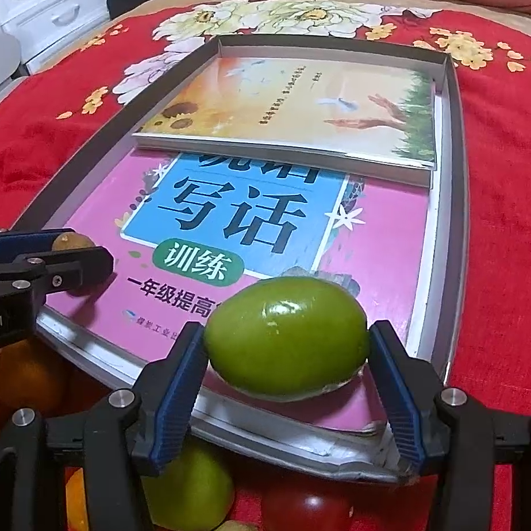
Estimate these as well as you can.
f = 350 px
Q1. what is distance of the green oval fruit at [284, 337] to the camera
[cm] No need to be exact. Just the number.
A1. 10

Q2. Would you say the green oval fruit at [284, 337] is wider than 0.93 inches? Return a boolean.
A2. true

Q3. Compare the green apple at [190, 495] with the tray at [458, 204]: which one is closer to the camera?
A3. green apple

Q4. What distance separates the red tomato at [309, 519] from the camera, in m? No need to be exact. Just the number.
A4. 0.09

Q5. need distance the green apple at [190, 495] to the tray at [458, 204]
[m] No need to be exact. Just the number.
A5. 0.16

